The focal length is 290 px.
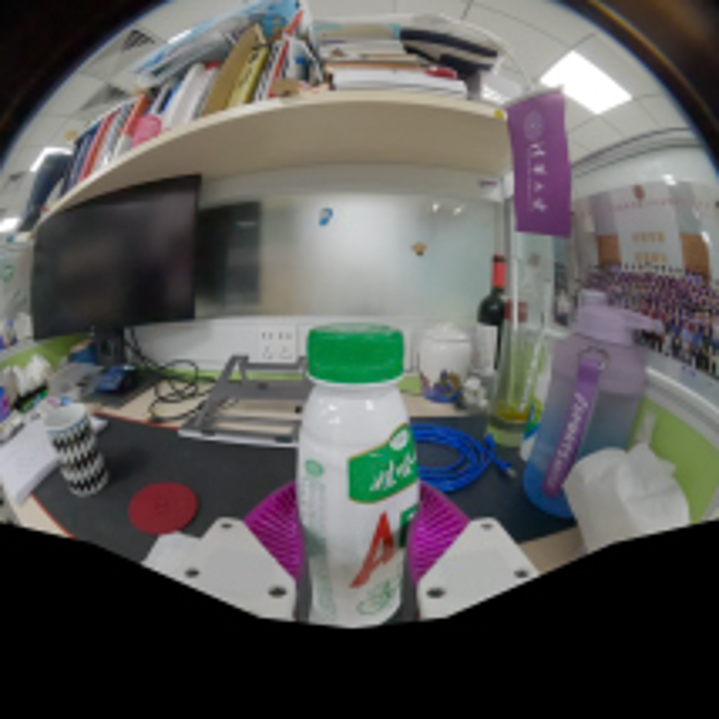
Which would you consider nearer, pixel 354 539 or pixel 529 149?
pixel 354 539

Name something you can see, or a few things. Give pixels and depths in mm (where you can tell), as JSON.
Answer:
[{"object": "dark monitor", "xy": [119, 250], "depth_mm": 435}, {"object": "blue cable", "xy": [448, 458]}, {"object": "white container", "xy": [623, 495]}, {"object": "tall purple bottle", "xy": [586, 398], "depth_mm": 187}, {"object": "clear glass", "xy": [519, 377]}, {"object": "black-and-white cup", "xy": [75, 441]}]

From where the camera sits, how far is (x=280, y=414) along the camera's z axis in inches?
19.09

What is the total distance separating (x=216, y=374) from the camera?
1.995 ft

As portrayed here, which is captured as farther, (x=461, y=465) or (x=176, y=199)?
(x=176, y=199)

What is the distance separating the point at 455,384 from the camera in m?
0.50

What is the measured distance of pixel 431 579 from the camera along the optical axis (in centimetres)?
6.4

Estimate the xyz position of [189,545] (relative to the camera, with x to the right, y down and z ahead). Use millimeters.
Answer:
(-154, 170, 191)

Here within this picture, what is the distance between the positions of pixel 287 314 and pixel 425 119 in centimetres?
46.4

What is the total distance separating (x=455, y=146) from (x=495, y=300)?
0.981ft

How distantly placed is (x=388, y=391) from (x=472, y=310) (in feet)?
1.84

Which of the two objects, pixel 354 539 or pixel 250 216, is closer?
pixel 354 539

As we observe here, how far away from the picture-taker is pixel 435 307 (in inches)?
23.54

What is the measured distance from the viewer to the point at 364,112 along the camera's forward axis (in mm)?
303

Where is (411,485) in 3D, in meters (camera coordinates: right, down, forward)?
(0.020, 0.049, 0.106)

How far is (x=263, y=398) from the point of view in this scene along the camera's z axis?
1.491 ft

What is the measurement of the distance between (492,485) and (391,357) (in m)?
0.29

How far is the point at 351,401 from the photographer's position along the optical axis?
0.10 m
